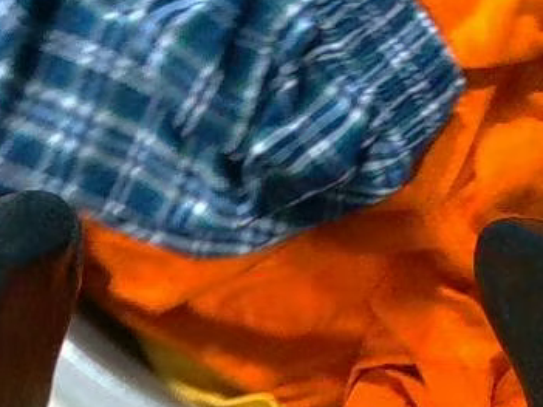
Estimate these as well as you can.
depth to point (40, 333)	8.1 cm
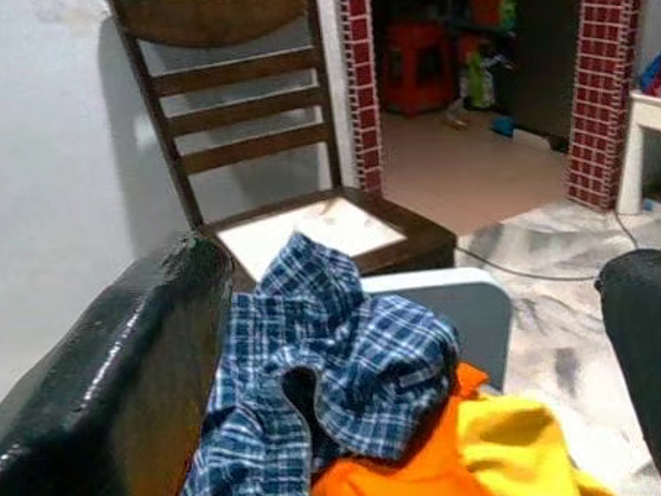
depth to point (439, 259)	102.4 cm
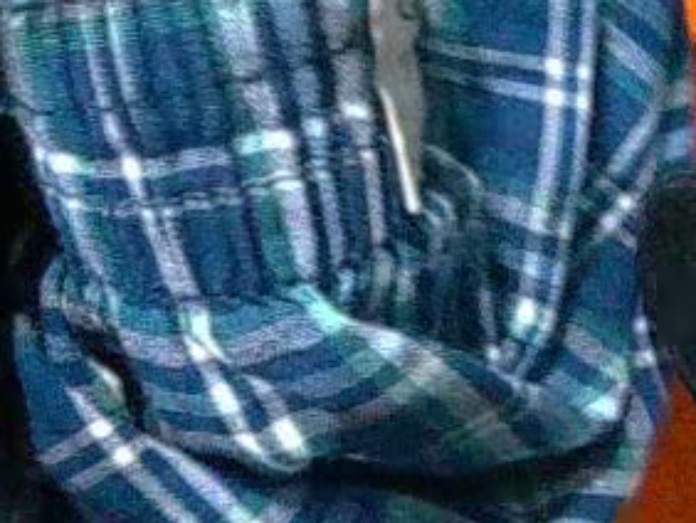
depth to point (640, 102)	10.3 cm
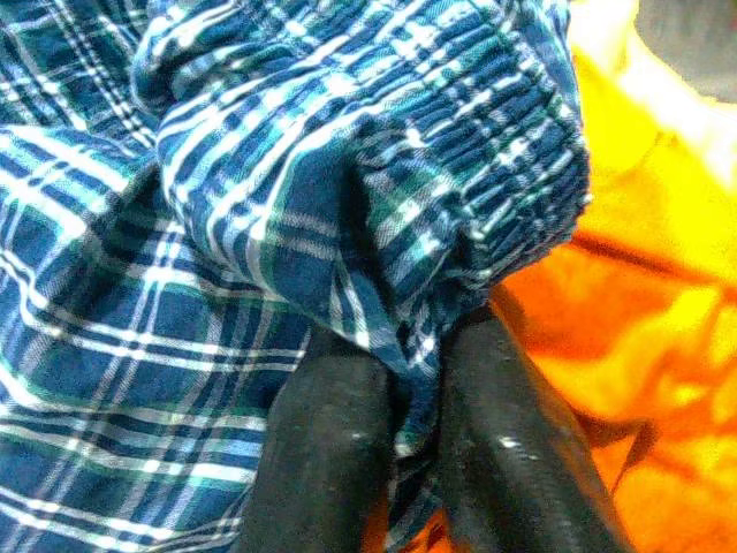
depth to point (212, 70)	7.3 cm
